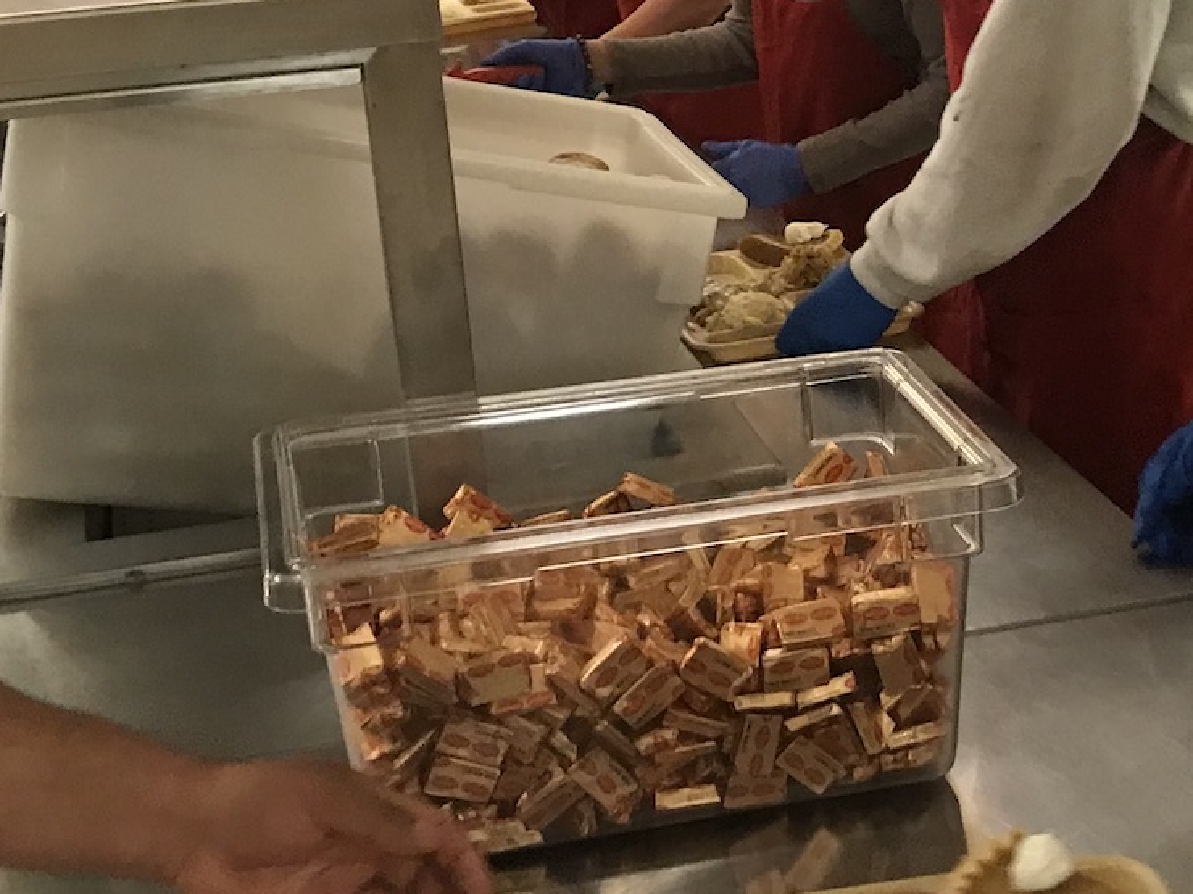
Which one's nearer, the clear plastic bin at x=642, y=591 or the spot at x=189, y=184?
the clear plastic bin at x=642, y=591
Compared with the spot at x=540, y=741, is the spot at x=229, y=273 farther from the camera? (Y/N)
Y
How much distance lies between the clear plastic bin at x=642, y=591 and the spot at x=189, y=184, point to point?
~0.58 m
How far from the camera would you say the spot at x=439, y=453 is?
~2.07 m
Estimate, in the real 3D scene, the distance from the spot at x=540, y=741 to the spot at x=229, y=273.
~0.57 m
